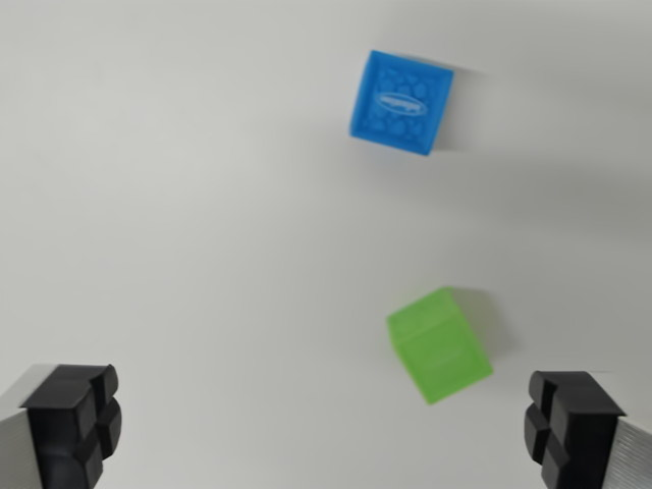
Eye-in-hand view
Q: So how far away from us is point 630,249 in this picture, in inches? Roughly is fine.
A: approximately 16 in
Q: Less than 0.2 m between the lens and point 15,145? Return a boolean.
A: false
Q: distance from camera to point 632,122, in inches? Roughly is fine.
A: approximately 15 in
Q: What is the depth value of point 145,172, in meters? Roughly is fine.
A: approximately 0.39 m
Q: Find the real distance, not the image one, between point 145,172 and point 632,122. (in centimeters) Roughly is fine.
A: approximately 36 cm
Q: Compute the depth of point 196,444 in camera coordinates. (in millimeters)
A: approximately 445 mm
